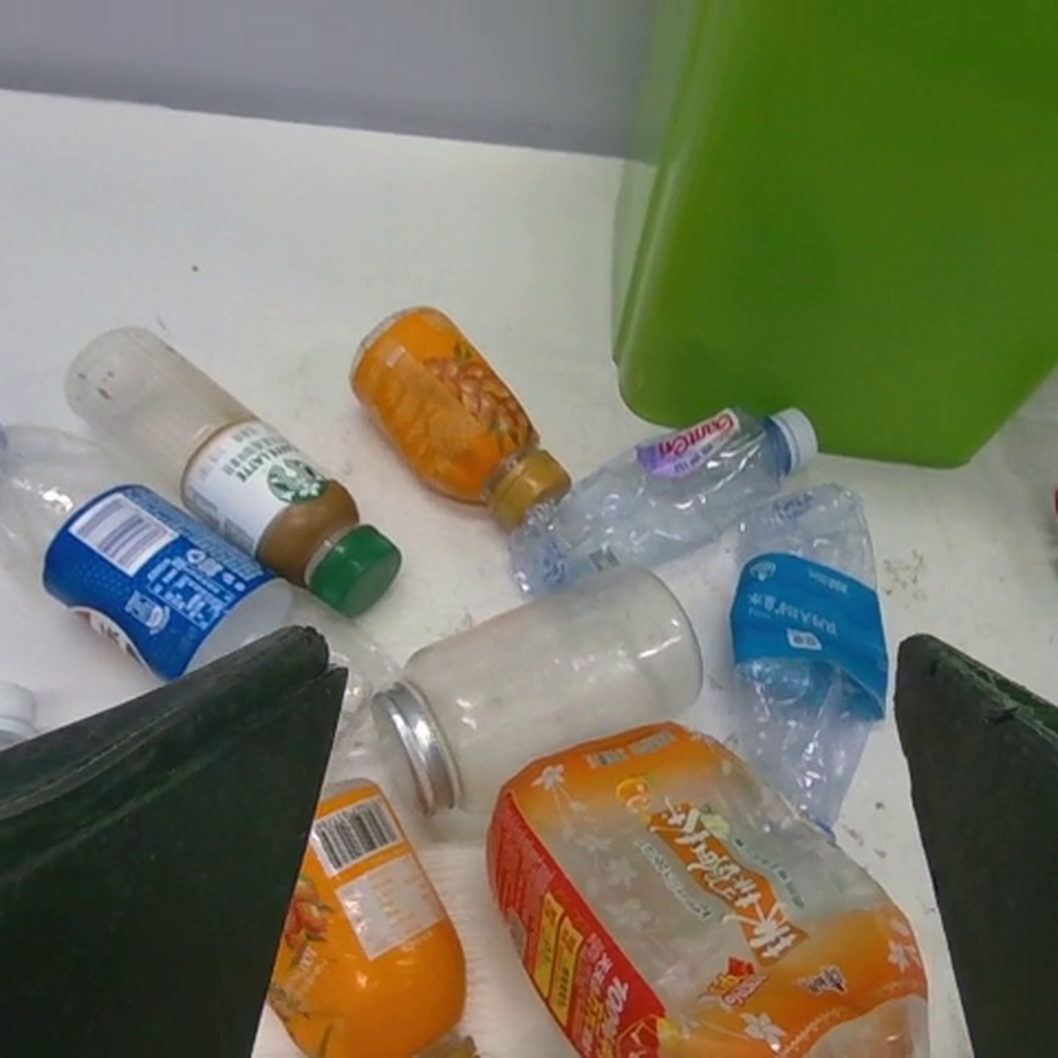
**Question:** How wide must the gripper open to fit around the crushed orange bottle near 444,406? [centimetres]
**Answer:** 6.3 centimetres

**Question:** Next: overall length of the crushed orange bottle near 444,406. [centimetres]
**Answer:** 11.4 centimetres

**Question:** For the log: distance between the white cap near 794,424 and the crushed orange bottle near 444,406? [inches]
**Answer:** 7.3 inches

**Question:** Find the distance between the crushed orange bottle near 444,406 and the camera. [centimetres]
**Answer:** 45.3 centimetres

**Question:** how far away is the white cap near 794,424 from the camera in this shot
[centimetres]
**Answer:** 51.1 centimetres

